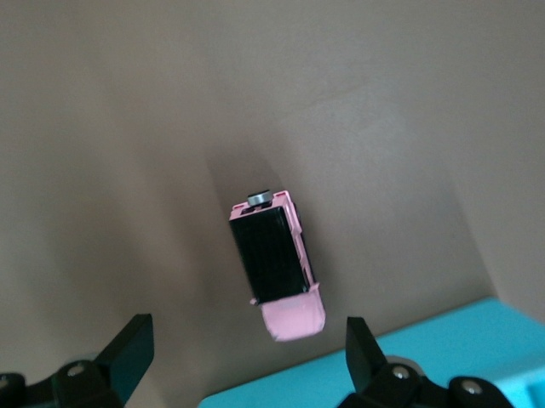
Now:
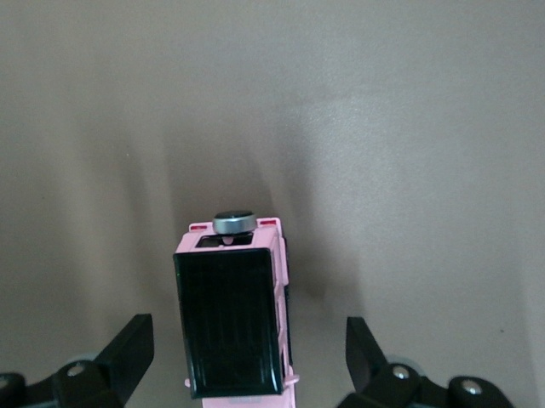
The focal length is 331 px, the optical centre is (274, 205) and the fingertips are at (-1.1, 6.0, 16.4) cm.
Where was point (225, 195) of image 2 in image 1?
[250, 184]
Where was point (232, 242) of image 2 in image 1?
[261, 208]
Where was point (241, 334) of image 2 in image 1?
[276, 257]
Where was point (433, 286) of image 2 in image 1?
[399, 214]
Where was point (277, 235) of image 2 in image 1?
[287, 199]
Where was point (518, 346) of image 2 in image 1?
[466, 243]
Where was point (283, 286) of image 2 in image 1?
[298, 232]
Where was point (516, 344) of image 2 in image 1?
[465, 241]
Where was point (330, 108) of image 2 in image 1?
[305, 114]
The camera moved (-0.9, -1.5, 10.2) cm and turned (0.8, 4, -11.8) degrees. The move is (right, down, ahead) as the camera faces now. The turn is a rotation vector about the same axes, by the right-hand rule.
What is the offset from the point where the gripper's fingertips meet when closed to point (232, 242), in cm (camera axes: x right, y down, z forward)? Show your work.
In image 1: (261, 208)
Lens distortion: small
Corrected for the turn = (261, 208) rotated by (-0.8, -4, 11.8) degrees = (237, 208)
Disparity in y = 208 - 242 = -34 px
Pixels from centre = 208 - 205 = 3 px
Depth = (focal length * move down - pixels from centre * move ahead) / disparity = (331 * (-1.5) - 3 * 10.2) / (-34) = (-496.5 - 30.6) / (-34) = -527.1 / (-34) = 15.5 cm
Right of the camera = (x - centre x) * depth / focal length = (232 - 274) * 15.5 / 331 = -2.0 cm
Down from the camera = (y - centre y) * depth / focal length = (242 - 205) * 15.5 / 331 = 1.7 cm
From the fingertips = (right, down, depth) - fingertips = (-2.0, 1.7, 15.5) - (-1.1, 6.0, 16.4) = (-0.9, -4.3, -0.9) cm
If I closed now, would that point be between the fingertips? no
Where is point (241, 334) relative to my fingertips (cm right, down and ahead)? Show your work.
In image 1: (276, 257)
Lens distortion: small
Corrected for the turn = (276, 257) rotated by (-0.8, -4, 11.8) degrees = (242, 259)
Disparity in y = 259 - 334 = -75 px
Pixels from centre = 259 - 205 = 54 px
Depth = (focal length * move down - pixels from centre * move ahead) / disparity = (331 * (-1.5) - 54 * 10.2) / (-75) = (-496.5 - 550.8) / (-75) = -1047.3 / (-75) = 14.0 cm
Right of the camera = (x - centre x) * depth / focal length = (241 - 274) * 14.0 / 331 = -1.4 cm
Down from the camera = (y - centre y) * depth / focal length = (334 - 205) * 14.0 / 331 = 5.5 cm
From the fingertips = (right, down, depth) - fingertips = (-1.4, 5.5, 14.0) - (-1.1, 6.0, 16.4) = (-0.3, -0.5, -2.4) cm
If I closed now, would that point be between the fingertips? yes
